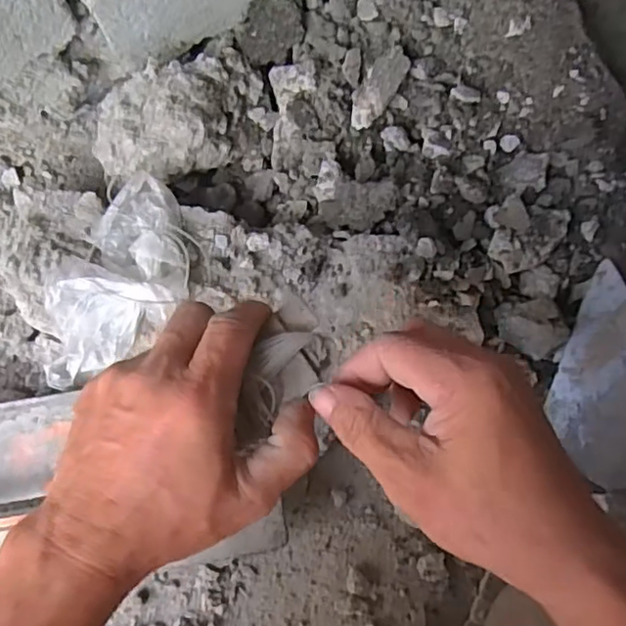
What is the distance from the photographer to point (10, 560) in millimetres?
261

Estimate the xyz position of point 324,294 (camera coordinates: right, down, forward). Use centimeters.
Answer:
(0.9, -1.5, 51.2)

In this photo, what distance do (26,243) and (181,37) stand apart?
23.1 centimetres

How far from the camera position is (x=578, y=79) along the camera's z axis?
0.571 meters

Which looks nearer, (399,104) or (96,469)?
(96,469)

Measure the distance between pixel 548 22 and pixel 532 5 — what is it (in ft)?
0.073

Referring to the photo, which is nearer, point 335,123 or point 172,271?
point 172,271

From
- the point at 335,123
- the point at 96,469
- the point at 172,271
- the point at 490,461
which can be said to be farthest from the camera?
the point at 335,123

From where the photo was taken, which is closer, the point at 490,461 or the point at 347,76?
the point at 490,461

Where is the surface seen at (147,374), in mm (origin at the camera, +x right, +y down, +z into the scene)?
(-74, 27, 280)

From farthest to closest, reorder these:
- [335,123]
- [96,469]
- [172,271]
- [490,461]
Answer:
[335,123] → [172,271] → [96,469] → [490,461]

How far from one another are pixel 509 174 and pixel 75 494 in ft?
1.456

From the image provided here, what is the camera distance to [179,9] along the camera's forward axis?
0.535 m

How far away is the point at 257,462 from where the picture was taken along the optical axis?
0.286 metres

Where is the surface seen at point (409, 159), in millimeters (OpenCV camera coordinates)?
(83, -133, 543)

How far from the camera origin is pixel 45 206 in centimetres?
53.3

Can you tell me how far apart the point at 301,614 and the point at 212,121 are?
0.431 meters

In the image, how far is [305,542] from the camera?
1.807 ft

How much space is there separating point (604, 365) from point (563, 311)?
58 millimetres

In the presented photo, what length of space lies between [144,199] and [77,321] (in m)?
0.112

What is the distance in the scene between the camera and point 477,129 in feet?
1.893

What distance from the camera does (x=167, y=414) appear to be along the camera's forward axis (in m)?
0.270

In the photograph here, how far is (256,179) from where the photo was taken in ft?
1.899
